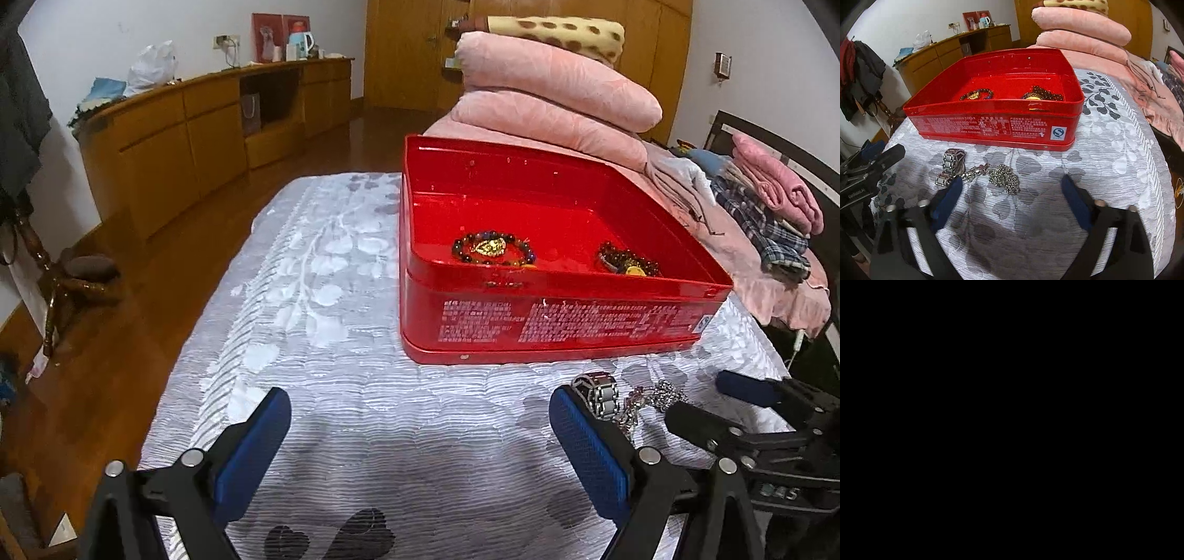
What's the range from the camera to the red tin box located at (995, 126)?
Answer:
0.138 metres
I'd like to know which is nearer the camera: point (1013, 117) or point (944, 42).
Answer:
point (1013, 117)
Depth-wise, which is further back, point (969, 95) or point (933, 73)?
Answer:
point (933, 73)
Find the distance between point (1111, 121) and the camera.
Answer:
0.164 metres
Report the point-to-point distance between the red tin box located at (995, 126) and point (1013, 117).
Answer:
0.026 metres
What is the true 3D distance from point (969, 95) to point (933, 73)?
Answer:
1.439 metres
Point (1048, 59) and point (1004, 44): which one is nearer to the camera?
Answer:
point (1048, 59)
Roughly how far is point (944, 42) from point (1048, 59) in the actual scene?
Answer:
1.605 metres
